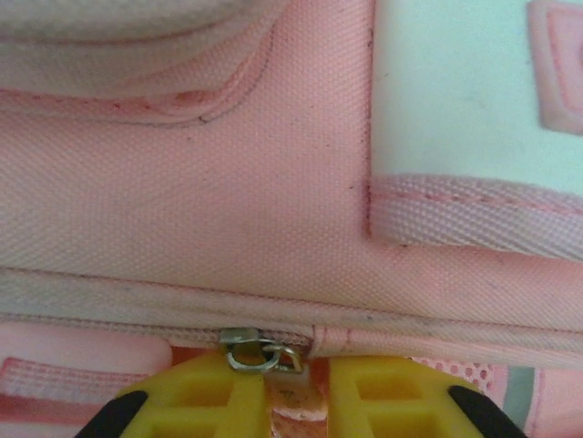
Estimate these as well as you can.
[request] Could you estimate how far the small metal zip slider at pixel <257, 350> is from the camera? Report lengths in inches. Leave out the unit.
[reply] 2.9
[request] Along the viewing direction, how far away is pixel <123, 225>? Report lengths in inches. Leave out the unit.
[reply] 2.4
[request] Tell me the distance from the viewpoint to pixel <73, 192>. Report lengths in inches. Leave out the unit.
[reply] 2.4
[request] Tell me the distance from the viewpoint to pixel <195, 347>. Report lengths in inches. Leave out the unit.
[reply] 2.9
